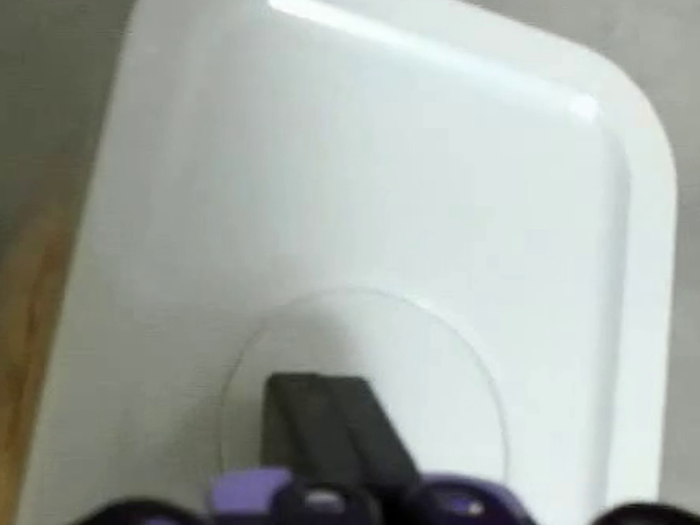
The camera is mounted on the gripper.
**Check which of pixel x=459, y=301 and pixel x=40, y=207 is farther from the camera.**
Pixel x=40, y=207

**Check which of pixel x=582, y=492 and pixel x=43, y=43 is farther from the camera.**
Pixel x=43, y=43

**I need the actual distance from pixel x=296, y=60 to pixel x=329, y=293, not the on-screen one. A rough figure will do.**
4 cm

**Please tell me the depth of pixel x=329, y=293 as seen from the camera. A rough figure will do.**
19 cm

**What's the distance from my viewpoint to pixel x=147, y=139? A rough figure will do.**
18 cm

